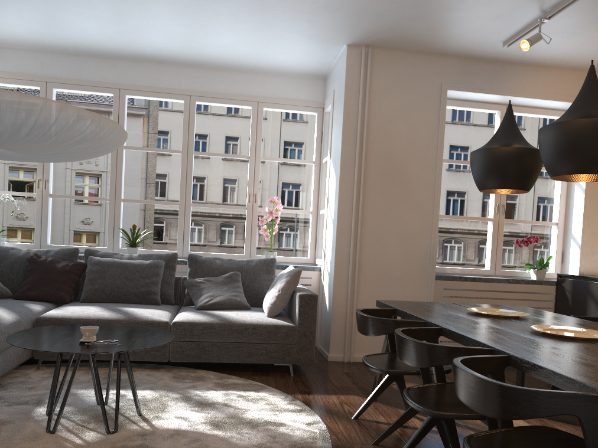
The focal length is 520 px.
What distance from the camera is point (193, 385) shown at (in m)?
3.56

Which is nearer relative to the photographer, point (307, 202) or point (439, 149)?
point (439, 149)

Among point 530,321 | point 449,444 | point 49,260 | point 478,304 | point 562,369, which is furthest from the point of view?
point 49,260

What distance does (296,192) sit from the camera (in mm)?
58737

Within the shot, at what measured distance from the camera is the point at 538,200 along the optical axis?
4948 centimetres

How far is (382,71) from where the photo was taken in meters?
4.73

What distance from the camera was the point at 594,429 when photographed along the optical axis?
1.40m

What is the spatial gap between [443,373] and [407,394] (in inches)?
12.1

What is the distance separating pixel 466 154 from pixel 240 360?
1995 inches

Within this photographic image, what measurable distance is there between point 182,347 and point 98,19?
2787 mm

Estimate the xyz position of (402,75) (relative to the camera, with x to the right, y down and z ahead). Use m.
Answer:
(0.92, -1.31, 4.76)

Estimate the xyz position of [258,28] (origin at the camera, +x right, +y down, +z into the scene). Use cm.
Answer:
(-33, -161, 444)

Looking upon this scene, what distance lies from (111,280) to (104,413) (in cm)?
200

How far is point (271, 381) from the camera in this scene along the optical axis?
12.5ft

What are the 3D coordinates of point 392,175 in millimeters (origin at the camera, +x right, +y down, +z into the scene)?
(838, -431, 4719)

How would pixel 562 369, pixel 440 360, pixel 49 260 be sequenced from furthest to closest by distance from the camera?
pixel 49 260
pixel 440 360
pixel 562 369

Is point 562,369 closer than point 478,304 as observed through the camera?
Yes

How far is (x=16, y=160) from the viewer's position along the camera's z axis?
322 cm

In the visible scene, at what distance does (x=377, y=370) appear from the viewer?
275 centimetres

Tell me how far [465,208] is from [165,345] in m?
49.9

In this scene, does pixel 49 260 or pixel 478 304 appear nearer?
pixel 478 304

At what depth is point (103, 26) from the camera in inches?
181

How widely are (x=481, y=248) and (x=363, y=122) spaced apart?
159 feet
